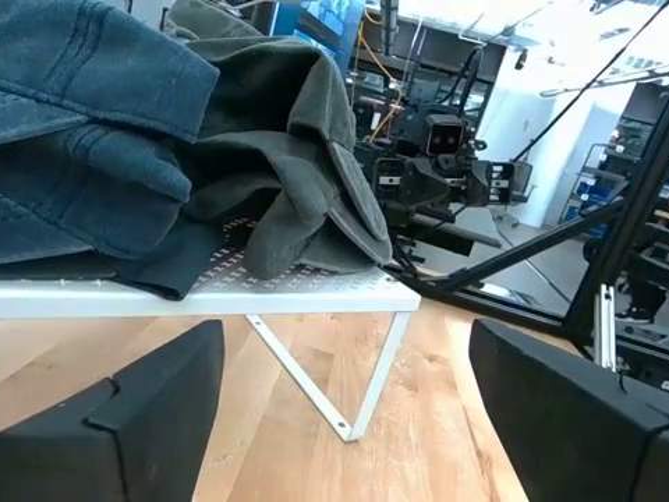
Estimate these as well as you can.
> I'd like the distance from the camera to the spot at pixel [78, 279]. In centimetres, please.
21.2 centimetres from the camera.
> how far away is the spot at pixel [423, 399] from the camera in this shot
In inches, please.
17.3 inches, roughly.
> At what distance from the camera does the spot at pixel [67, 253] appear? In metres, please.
Roughly 0.195 metres from the viewpoint.
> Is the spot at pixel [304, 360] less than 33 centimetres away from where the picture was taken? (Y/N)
N
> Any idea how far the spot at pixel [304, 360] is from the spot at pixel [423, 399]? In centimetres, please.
Close to 12.0 centimetres.
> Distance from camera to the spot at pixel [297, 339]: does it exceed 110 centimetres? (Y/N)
N
